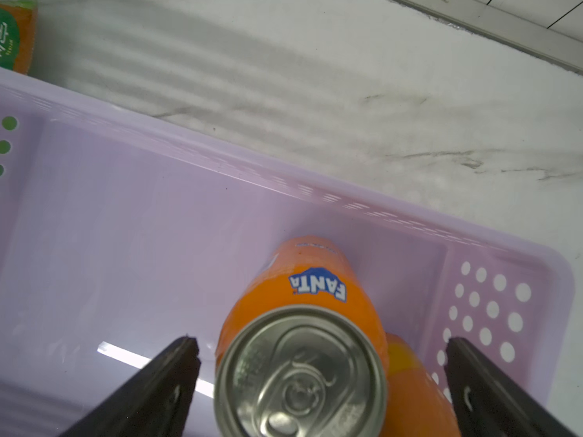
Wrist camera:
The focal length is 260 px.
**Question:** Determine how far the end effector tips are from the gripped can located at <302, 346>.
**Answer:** 17 millimeters.

